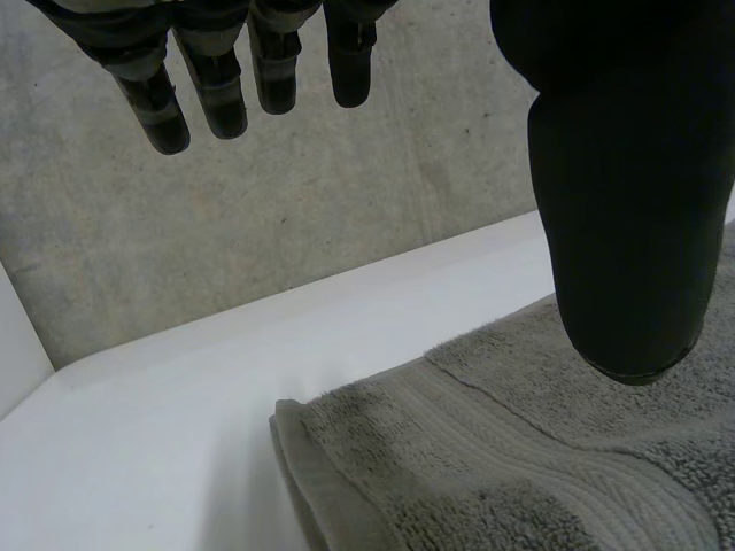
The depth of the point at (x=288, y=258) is 661 millimeters.
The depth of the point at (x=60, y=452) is 346 millimeters.
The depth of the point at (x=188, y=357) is 490 millimeters.
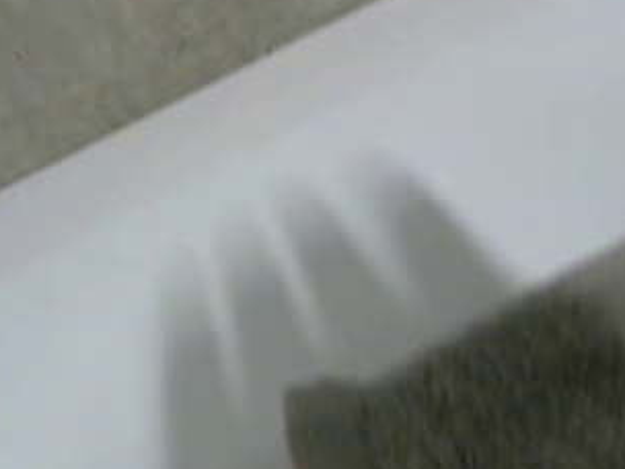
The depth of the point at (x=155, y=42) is 527 millimeters.
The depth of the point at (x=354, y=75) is 427 millimeters.
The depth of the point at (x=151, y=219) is 381 millimeters.
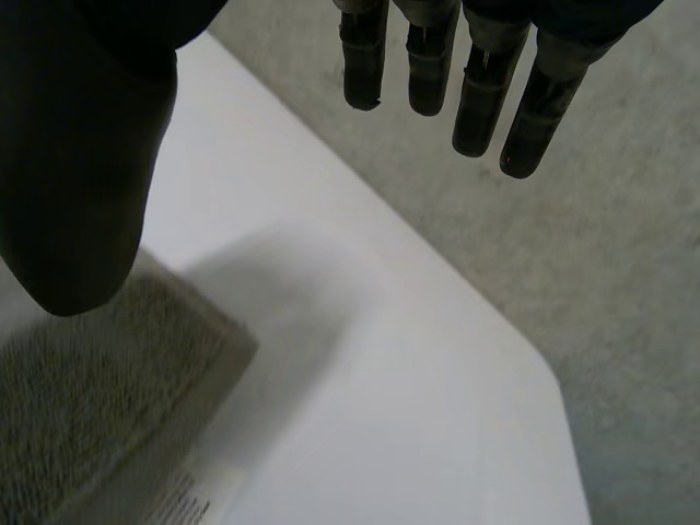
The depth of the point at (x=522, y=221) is 546 millimeters.
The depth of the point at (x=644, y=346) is 551 millimeters.
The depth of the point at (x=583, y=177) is 504 millimeters.
